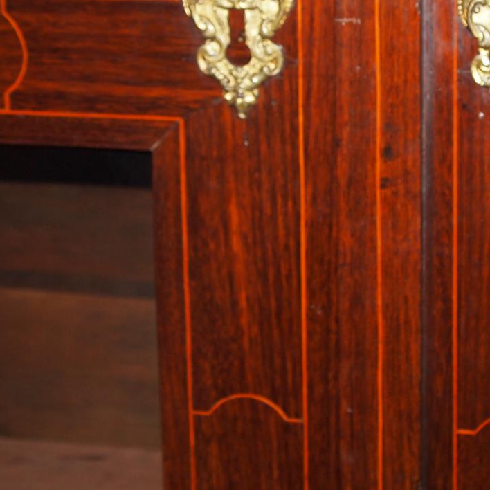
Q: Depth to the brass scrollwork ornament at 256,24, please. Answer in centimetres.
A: That's 78.8 cm.
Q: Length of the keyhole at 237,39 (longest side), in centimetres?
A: It comes to about 2.8 cm.
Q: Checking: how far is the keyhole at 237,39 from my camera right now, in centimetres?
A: 79.6 cm or so.
